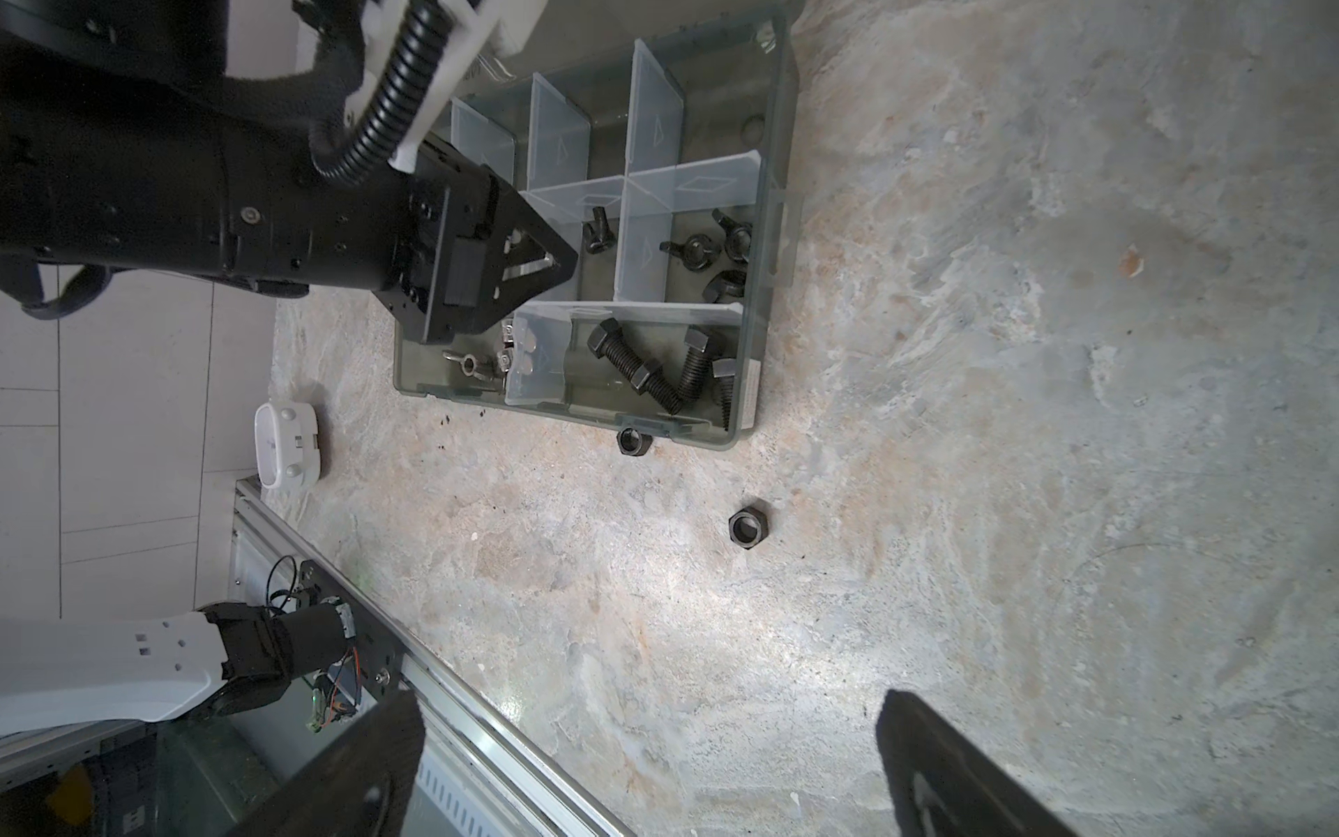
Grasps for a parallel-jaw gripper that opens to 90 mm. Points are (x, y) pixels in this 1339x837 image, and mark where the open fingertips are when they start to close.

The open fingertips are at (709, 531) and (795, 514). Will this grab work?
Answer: Yes

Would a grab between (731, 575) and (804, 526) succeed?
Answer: No

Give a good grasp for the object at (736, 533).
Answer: [[733, 490], [771, 558]]

